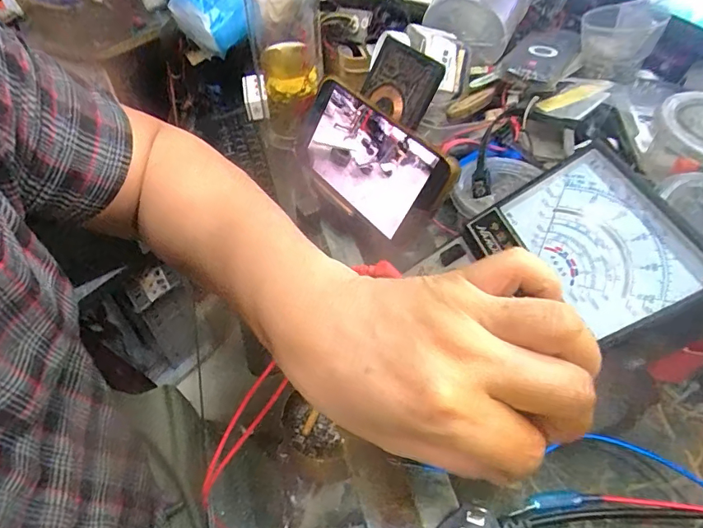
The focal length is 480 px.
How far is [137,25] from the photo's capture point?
0.713 m

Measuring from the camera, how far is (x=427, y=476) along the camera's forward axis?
28.5 cm

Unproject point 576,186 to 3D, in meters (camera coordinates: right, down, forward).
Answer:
(0.129, -0.044, 0.284)

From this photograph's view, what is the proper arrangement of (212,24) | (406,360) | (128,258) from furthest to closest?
1. (128,258)
2. (212,24)
3. (406,360)

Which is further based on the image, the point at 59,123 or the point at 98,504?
the point at 98,504

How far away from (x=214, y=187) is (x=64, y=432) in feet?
0.645

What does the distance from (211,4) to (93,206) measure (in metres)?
0.338

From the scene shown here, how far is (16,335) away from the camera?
0.252 metres

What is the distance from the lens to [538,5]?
512 mm

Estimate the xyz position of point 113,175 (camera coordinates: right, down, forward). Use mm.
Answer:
(-166, -61, 323)

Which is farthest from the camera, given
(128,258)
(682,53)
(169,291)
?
(169,291)

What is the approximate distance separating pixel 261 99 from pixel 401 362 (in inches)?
15.59

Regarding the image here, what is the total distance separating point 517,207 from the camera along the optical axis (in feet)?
0.976

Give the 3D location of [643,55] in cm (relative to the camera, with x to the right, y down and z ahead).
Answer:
(24.8, -17.7, 43.2)

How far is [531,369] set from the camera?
0.651 ft

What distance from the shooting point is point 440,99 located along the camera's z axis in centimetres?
44.1

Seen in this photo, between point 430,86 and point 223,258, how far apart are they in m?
0.204

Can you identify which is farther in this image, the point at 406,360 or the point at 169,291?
the point at 169,291

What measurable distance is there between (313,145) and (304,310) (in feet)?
0.776

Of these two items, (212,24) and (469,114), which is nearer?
(469,114)

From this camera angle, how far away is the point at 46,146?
280mm

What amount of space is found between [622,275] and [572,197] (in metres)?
0.057

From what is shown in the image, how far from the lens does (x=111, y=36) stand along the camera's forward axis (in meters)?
0.664
